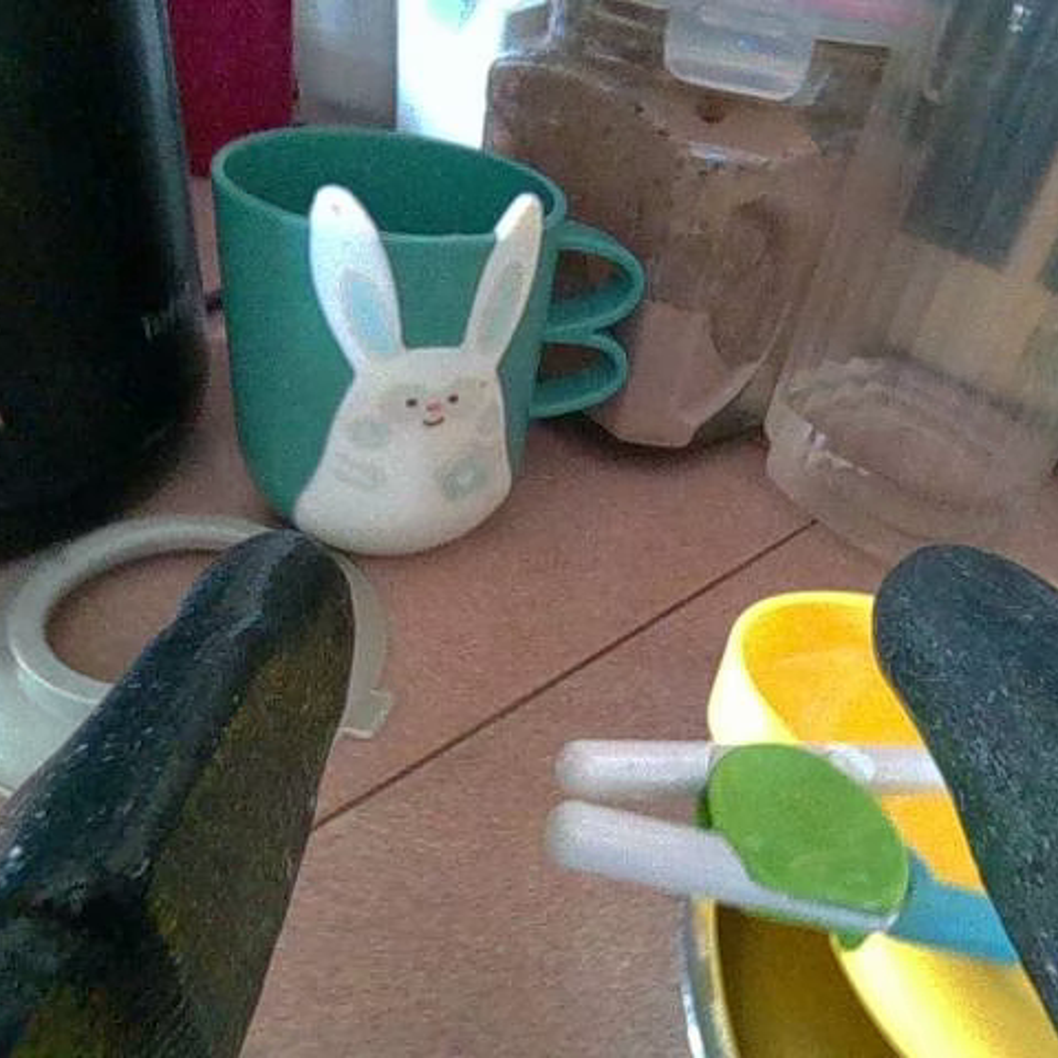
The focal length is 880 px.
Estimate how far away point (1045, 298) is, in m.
0.240
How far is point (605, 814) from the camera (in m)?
0.104
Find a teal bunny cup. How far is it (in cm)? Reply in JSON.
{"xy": [402, 331], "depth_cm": 19.1}
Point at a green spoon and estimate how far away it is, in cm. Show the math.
Position in the image: (799, 825)
Edges: (708, 786), (909, 872)
Size in pixels = sqrt((909 - 708)**2 + (872 - 786)**2) = 219 px
Actual size ~ 2.6 cm
Distance from the camera = focal length * actual size / size in pixels = 880 * 2.6 / 219 = 10.4 cm
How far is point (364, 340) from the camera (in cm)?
19.0
